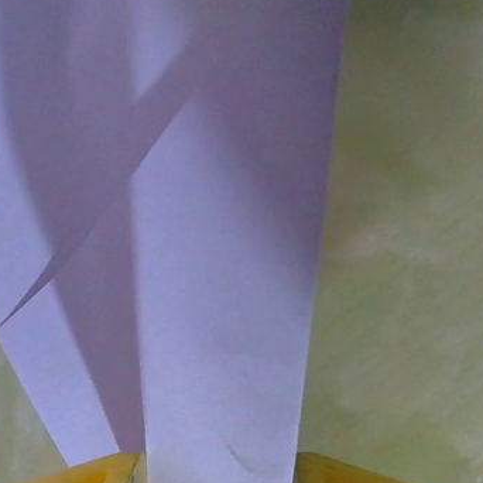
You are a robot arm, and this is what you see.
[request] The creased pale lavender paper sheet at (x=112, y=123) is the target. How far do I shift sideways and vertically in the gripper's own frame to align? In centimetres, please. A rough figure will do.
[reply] 2 centimeters to the left / 5 centimeters up
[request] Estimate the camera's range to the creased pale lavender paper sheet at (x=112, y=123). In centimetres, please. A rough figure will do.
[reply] About 10 centimeters
